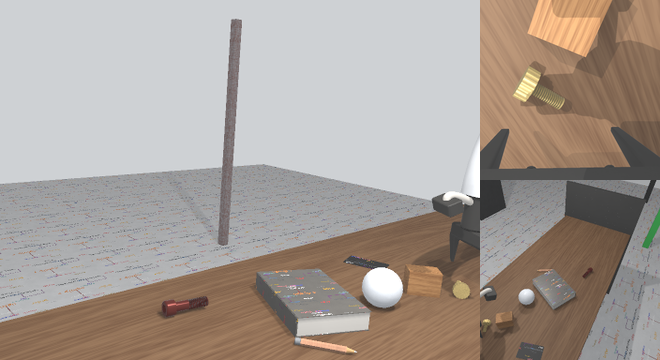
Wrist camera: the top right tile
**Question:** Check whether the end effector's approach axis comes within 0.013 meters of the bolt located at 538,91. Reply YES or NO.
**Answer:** NO

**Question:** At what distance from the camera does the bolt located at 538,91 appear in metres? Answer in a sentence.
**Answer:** The depth at the bolt located at 538,91 is 0.150 meters.

